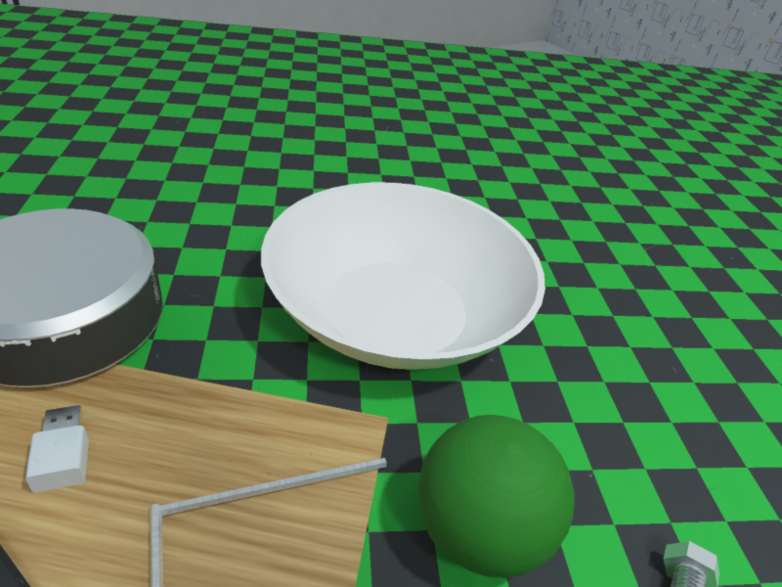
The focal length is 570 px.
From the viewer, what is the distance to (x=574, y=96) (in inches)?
21.79

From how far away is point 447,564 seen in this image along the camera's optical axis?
0.195 meters

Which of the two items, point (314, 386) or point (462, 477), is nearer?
point (462, 477)

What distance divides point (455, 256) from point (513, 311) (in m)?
0.058

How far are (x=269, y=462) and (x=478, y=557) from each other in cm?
8.8

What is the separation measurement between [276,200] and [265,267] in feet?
0.391

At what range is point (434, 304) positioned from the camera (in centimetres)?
29.1

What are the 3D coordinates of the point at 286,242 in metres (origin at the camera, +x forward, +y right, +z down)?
(0.278, -0.051, -0.025)

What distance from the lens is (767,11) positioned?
2.727 meters

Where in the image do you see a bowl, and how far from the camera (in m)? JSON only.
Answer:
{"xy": [402, 274], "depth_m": 0.307}

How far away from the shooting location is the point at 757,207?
1.377 feet

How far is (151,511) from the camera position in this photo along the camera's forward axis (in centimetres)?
19.4

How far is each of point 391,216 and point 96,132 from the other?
0.752ft

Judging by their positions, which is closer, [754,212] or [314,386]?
[314,386]

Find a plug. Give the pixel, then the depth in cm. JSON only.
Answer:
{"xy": [59, 451], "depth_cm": 19.9}

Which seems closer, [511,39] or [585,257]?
[585,257]

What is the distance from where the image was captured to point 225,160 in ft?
1.263

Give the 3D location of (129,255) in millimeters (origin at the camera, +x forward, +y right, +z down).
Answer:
(245, -112, -16)

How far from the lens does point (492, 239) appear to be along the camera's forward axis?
0.300 m
